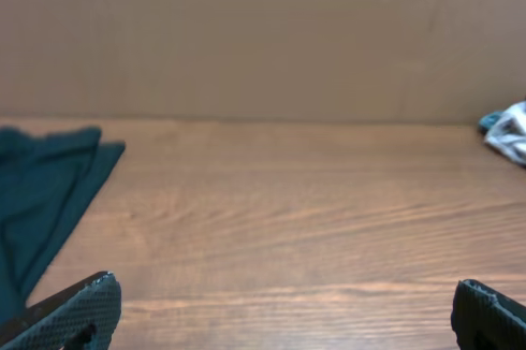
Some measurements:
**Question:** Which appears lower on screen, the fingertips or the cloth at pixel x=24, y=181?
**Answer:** The fingertips

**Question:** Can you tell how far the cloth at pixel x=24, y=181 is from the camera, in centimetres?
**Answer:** 41.0 cm

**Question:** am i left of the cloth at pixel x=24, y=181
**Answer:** No

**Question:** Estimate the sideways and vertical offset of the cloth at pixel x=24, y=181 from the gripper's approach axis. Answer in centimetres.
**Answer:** Left by 31.5 cm and down by 12.3 cm

